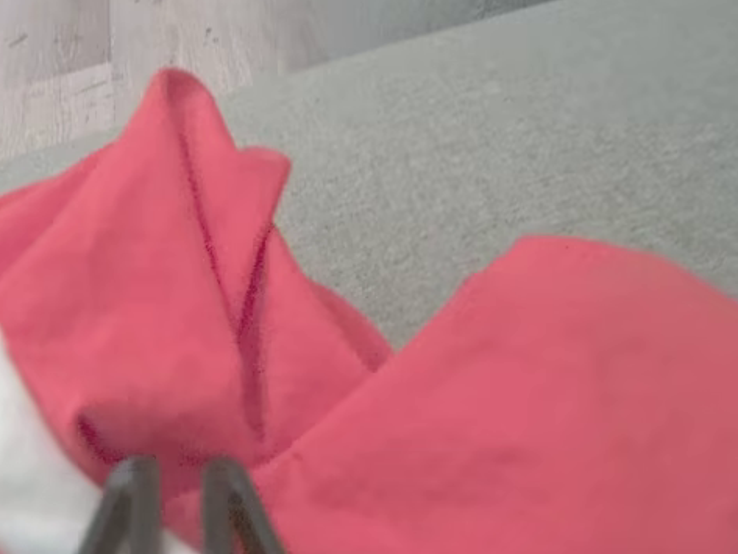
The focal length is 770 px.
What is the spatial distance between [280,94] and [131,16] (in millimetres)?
955

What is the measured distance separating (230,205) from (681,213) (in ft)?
0.459

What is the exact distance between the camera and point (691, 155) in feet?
0.805

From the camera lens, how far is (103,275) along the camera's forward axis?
0.117 metres

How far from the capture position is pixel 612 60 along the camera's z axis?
0.956 feet

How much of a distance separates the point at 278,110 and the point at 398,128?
0.168 ft

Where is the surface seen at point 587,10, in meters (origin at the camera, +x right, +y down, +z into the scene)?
(0.076, -0.095, 0.323)

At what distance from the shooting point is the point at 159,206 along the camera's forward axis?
0.407 feet

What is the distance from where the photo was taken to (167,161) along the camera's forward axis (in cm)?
12.9

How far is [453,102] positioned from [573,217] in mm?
75

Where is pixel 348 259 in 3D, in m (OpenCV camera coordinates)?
(-0.006, -0.005, 0.229)

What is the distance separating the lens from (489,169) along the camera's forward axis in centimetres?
25.2

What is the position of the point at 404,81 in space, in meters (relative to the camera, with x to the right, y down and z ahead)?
(0.011, -0.069, 0.302)

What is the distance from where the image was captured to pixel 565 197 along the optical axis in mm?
237

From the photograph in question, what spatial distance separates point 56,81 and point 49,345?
1.056 metres

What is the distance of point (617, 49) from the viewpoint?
0.974ft

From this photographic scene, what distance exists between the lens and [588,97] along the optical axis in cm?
27.5
